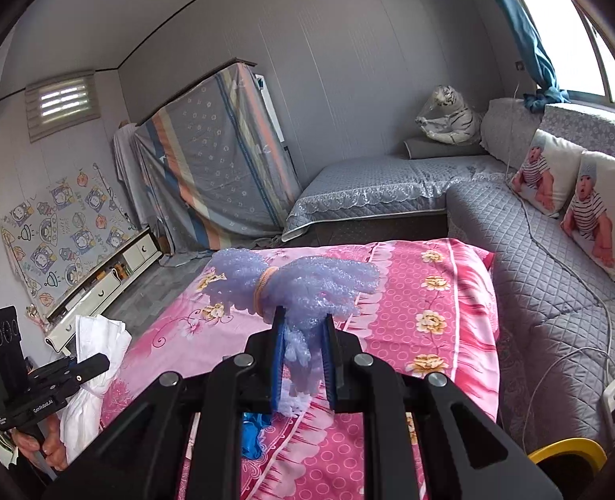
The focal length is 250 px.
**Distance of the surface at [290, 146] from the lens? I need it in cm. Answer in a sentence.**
Along the camera's viewing axis, the surface at [290, 146] is 229.5 cm out.

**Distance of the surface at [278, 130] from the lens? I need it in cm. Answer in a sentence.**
Along the camera's viewing axis, the surface at [278, 130] is 213.7 cm out.

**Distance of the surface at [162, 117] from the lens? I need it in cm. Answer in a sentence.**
Along the camera's viewing axis, the surface at [162, 117] is 185.1 cm out.

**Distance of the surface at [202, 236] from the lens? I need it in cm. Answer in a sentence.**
Along the camera's viewing axis, the surface at [202, 236] is 246.0 cm out.

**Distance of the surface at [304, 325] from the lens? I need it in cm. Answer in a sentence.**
Along the camera's viewing axis, the surface at [304, 325] is 11.3 cm out.

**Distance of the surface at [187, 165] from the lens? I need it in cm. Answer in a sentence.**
Along the camera's viewing axis, the surface at [187, 165] is 208.0 cm out.

